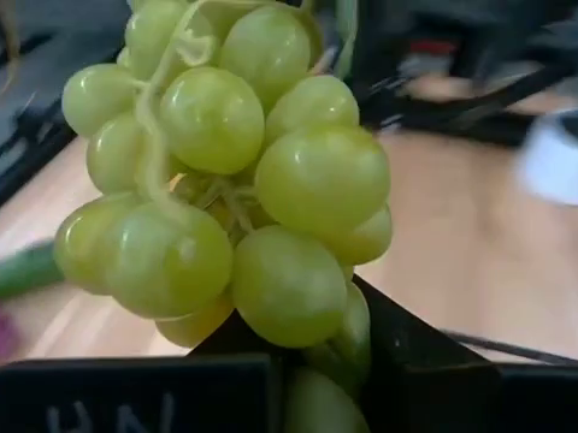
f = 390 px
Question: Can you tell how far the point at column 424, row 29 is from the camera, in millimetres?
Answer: ~229 millimetres

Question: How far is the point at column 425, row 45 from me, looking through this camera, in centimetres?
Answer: ~23.3 centimetres

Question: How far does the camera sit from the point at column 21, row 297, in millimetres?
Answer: ~399 millimetres

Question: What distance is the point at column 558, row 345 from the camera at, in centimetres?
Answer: ~38.4 centimetres

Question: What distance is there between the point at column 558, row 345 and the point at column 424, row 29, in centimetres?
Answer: ~33.7 centimetres

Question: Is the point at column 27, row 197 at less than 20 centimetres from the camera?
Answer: nope

